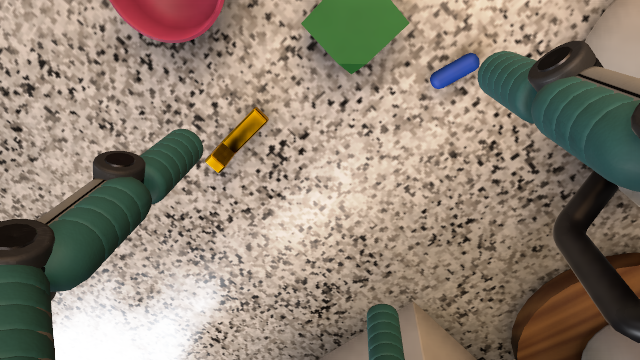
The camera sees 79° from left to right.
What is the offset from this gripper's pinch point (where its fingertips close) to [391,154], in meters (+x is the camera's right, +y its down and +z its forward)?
(0.049, -0.027, 0.172)

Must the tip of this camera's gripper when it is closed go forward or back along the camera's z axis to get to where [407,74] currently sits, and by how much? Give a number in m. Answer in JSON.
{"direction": "forward", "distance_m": 0.141}

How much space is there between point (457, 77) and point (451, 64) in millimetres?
11

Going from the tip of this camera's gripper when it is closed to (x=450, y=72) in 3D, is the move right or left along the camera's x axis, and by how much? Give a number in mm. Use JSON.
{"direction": "right", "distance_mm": 85}

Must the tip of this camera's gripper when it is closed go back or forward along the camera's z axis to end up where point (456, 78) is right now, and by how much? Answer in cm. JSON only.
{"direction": "forward", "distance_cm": 12.7}

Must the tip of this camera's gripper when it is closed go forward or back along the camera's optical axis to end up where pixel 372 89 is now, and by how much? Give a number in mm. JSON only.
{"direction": "forward", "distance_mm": 149}

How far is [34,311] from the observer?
0.244 feet

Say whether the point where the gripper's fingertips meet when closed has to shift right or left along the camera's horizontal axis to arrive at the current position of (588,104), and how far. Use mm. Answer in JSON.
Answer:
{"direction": "right", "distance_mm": 42}

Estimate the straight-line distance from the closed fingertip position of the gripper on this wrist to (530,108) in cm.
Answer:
7.8

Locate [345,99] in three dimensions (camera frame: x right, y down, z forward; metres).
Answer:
(0.021, -0.067, 0.321)

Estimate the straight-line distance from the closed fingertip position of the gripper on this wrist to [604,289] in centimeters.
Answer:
16.4

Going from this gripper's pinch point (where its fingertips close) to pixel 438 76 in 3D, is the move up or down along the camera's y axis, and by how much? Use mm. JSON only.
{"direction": "up", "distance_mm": 83}

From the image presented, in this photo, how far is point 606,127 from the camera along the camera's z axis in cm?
7.2

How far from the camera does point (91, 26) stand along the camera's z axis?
31.2cm

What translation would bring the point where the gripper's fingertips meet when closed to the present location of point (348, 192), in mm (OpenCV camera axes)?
(13, 7, 192)

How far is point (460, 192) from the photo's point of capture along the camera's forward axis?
1.145 ft

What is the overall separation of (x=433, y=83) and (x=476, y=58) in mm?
34

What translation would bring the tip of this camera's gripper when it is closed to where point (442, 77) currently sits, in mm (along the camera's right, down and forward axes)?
(79, -82, 127)

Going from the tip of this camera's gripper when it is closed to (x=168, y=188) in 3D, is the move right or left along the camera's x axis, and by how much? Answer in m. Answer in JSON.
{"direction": "left", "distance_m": 0.065}
